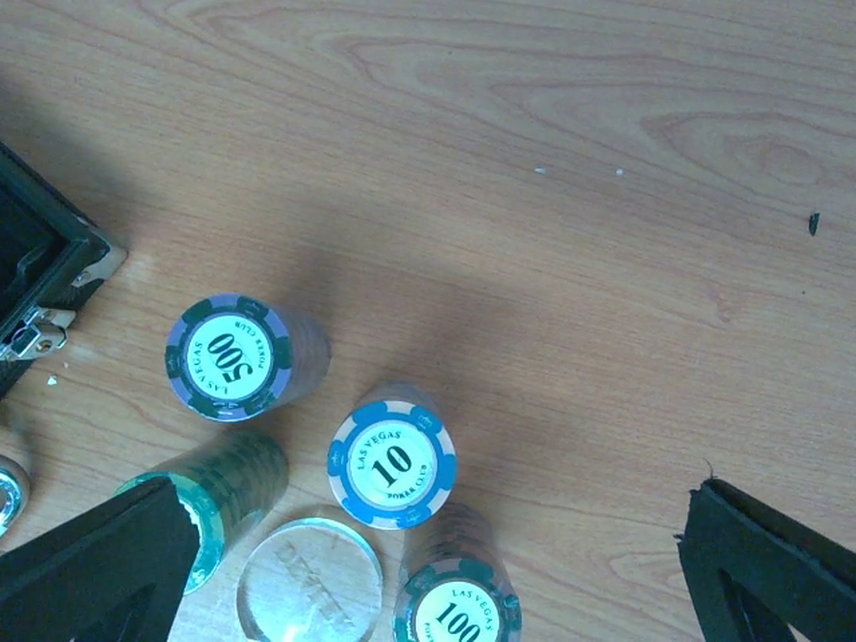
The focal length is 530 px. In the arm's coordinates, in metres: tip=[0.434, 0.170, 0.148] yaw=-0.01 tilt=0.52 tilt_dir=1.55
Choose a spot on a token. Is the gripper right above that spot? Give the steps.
Token: pixel (391, 458)
Going straight down, the gripper lands at: (433, 444)
Error right in the picture ≈ -0.013 m
Error up in the picture ≈ -0.004 m
Picture right, in the arm's axes = (cos(yaw), sin(yaw)) = (cos(-0.01), sin(-0.01)) = (1.000, -0.010)
Picture up, in the arm's axes = (-sin(yaw), cos(yaw)) = (0.010, 1.000)
Move = error right × picture right + error up × picture up = -0.013 × (1.000, -0.010) + (-0.004) × (0.010, 1.000) = (-0.013, -0.004) m
New position = tip + move = (0.434, 0.170) + (-0.013, -0.004) = (0.421, 0.166) m
Length of the move = √((-0.013)² + (-0.004)²) = 0.014 m
Lined up (within 0.02 m)? 0.014 < 0.02, so yes
